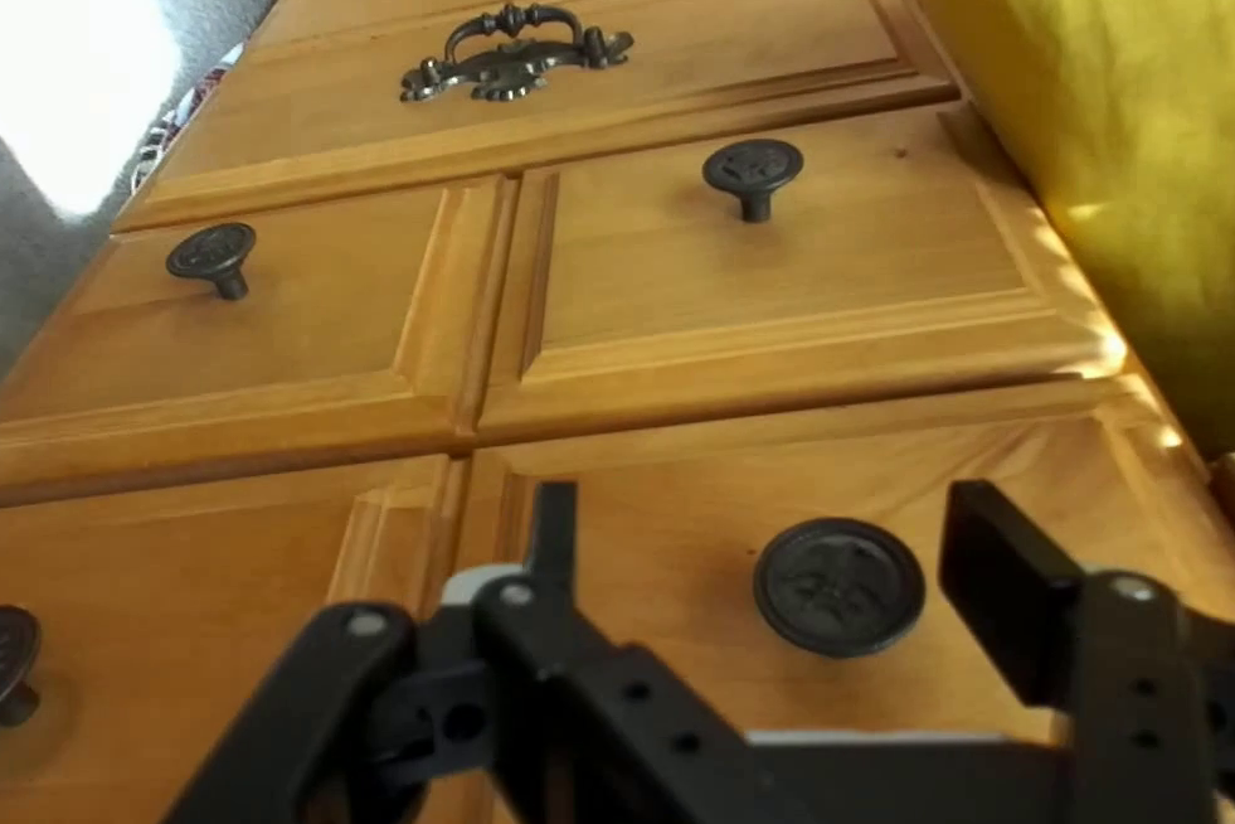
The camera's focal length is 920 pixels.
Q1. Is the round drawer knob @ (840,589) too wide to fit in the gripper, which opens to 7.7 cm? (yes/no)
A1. no

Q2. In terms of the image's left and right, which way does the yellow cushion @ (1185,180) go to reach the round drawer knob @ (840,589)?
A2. left

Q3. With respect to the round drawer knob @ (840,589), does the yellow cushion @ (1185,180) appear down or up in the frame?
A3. up

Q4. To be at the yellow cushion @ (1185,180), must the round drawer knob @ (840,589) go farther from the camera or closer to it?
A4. farther

